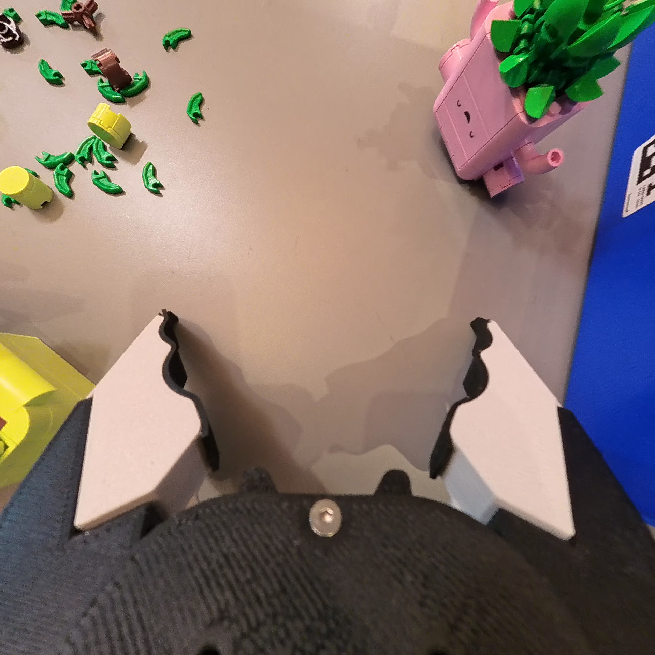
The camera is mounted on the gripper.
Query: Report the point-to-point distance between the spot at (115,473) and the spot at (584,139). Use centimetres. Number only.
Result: 26.4
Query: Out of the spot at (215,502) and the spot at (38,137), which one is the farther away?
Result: spot at (38,137)
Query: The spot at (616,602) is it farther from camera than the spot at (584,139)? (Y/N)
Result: N
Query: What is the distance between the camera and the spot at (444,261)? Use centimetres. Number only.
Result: 14.8
